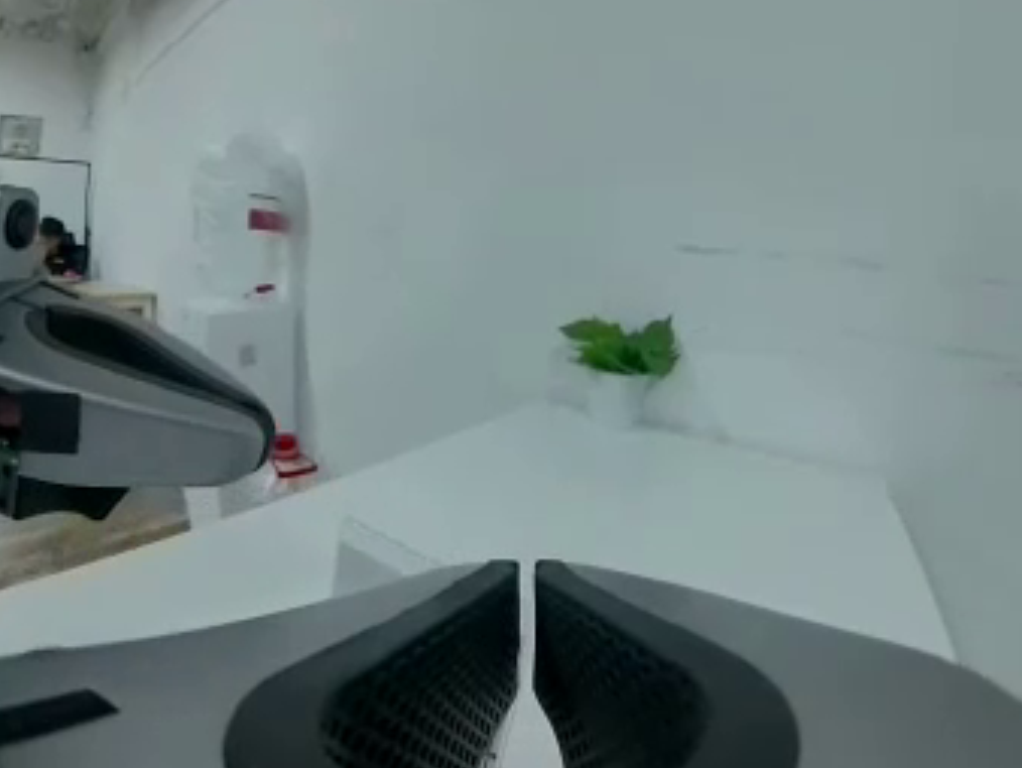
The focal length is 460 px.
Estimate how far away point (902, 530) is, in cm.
44.1
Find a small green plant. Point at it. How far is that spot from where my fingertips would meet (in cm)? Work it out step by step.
Where the fingertips would meet: at (519, 543), depth ≈ 10.7 cm
Small green plant: at (603, 346), depth ≈ 70.7 cm
Forward = object depth - fingertip depth = 70.7 - 10.7 = 60.0 cm
Right of the fingertips ≈ 9.4 cm
Down from the fingertips ≈ -2.5 cm
Total distance = √(forward² + right² + down²) = √(60.0² + 9.4² + (-2.5)²) = 60.8 cm
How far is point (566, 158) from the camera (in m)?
0.808
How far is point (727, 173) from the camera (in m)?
0.679
